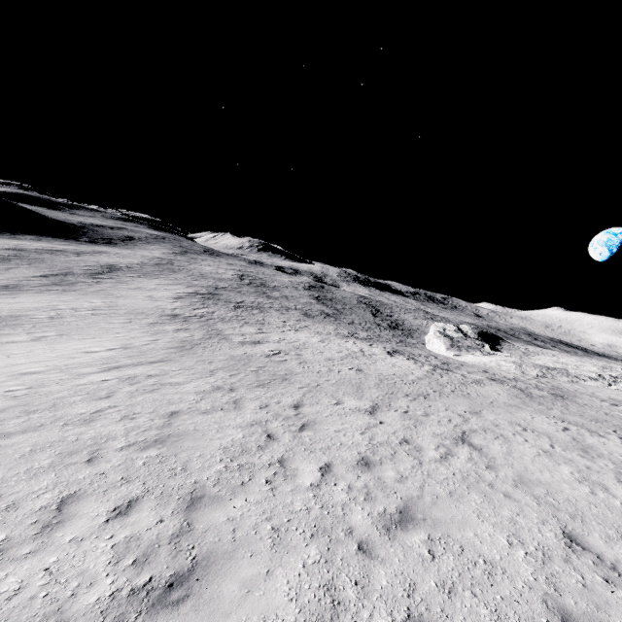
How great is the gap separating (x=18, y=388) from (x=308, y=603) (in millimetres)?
12134

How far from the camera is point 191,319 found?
33188mm

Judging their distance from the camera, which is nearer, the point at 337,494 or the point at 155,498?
the point at 155,498

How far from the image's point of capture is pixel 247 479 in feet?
21.7

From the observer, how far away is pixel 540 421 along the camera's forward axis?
43.5 feet

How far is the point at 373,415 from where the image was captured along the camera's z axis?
11.4 m

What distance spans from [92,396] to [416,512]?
34.0 feet

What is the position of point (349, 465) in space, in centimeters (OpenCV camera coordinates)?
(95, 379, 766)

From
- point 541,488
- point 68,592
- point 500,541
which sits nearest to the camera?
point 68,592

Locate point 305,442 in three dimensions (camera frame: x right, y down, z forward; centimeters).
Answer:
(-15, 363, 858)

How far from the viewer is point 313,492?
643cm

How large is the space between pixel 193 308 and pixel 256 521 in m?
37.7

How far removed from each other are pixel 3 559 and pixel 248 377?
10.2 meters

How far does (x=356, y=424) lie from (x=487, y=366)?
31.0m

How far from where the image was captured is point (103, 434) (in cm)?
788

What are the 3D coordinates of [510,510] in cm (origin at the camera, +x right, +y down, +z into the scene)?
(419, 419, 653)

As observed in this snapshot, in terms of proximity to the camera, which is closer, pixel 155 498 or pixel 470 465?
pixel 155 498

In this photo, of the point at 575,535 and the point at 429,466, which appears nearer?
the point at 575,535

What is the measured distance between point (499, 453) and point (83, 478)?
35.2 feet

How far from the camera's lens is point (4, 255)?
52.4 m

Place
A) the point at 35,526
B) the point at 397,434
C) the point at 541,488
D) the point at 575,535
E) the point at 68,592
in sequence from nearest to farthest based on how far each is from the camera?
the point at 68,592 → the point at 35,526 → the point at 575,535 → the point at 541,488 → the point at 397,434

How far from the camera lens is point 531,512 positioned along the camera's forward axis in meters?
6.55

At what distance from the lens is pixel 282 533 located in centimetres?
524
